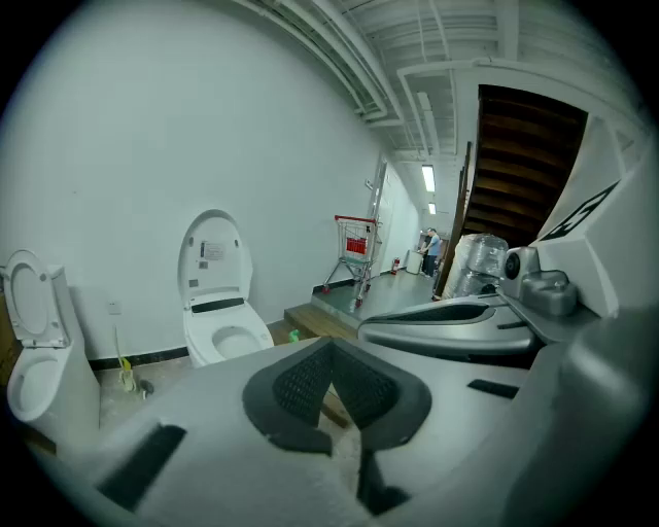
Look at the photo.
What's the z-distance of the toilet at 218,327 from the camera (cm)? around 66 cm
